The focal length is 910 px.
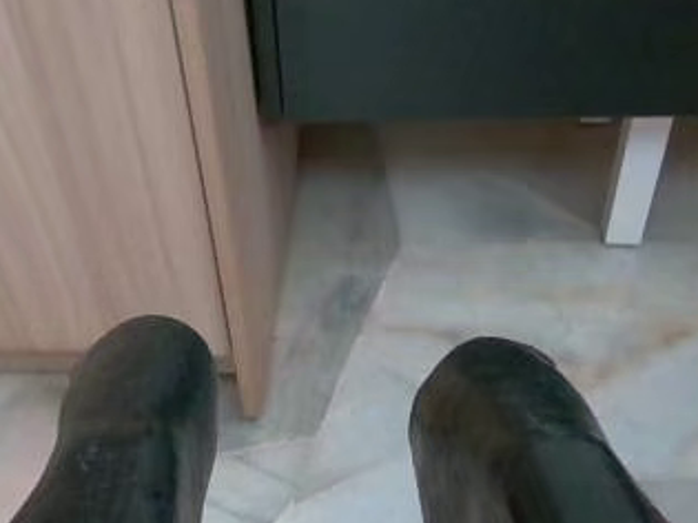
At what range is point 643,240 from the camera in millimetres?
1012

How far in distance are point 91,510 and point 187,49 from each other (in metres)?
0.552

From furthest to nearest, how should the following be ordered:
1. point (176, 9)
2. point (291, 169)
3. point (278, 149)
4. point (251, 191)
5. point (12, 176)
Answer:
point (291, 169) > point (278, 149) > point (251, 191) > point (12, 176) > point (176, 9)

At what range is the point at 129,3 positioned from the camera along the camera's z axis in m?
0.567

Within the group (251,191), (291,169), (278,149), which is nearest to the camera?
(251,191)

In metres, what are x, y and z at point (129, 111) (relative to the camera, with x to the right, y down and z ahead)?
(-0.152, -0.103, 0.619)

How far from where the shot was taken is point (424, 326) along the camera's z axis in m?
0.924

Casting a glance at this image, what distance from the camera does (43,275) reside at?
0.726m

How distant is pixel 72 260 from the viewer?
0.711 meters

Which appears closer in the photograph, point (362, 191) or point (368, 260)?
point (368, 260)

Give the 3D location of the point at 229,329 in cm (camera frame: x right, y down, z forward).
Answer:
(-10.2, 5.9, 75.6)

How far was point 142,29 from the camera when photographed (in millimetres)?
578

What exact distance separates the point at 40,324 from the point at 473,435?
2.411ft

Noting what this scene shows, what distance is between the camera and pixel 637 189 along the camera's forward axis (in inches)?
37.62

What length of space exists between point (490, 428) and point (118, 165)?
0.599m

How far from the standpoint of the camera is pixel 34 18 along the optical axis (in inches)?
22.65

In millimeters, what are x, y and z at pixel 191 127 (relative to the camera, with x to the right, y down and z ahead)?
(-110, -92, 626)

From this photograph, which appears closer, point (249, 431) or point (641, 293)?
point (249, 431)

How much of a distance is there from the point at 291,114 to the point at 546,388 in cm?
73.4

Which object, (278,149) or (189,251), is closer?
(189,251)

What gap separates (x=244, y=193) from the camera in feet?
2.432

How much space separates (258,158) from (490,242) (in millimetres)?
329
